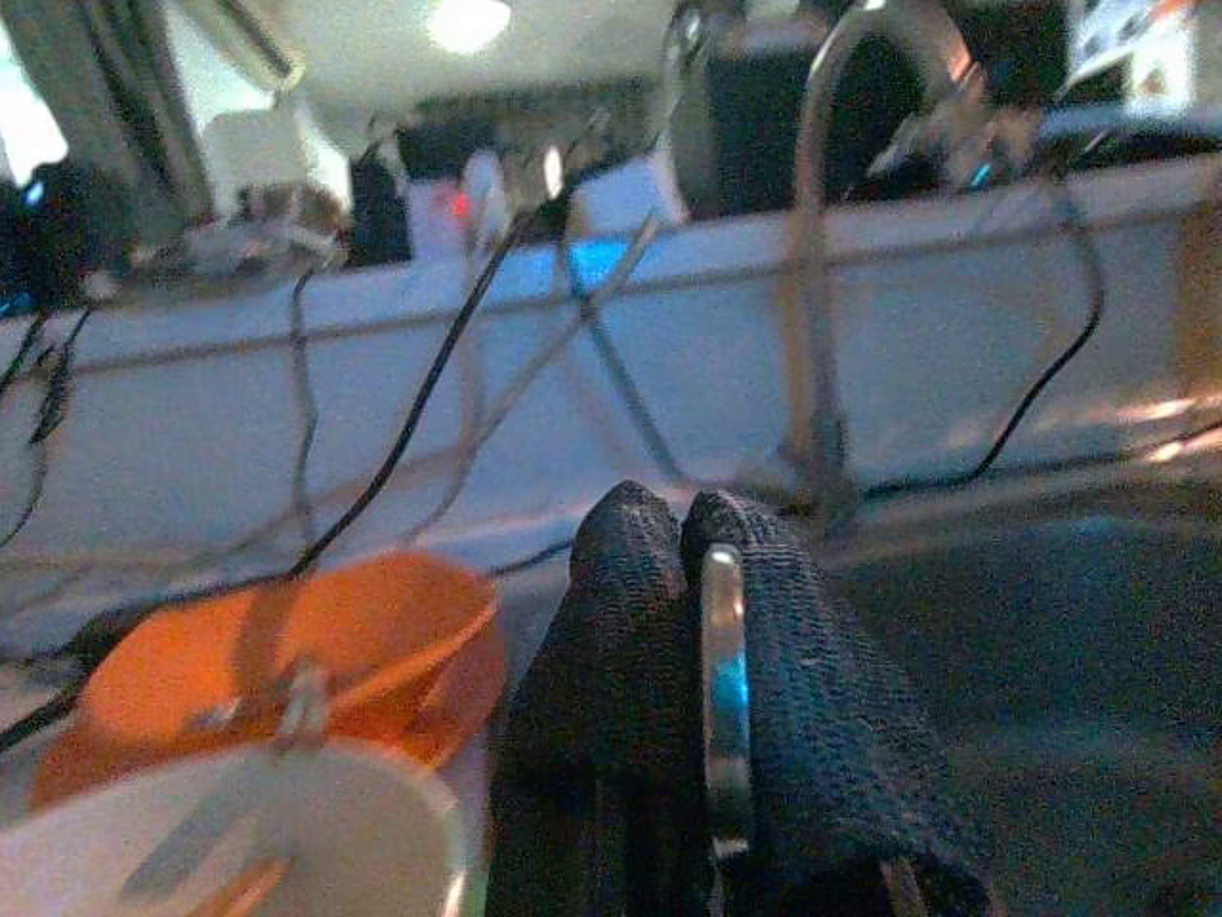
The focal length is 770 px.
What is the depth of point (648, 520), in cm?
8.4
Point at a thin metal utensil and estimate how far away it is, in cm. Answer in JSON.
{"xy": [722, 709], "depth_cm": 6.0}
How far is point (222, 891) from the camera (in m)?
0.230
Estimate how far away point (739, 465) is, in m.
0.592
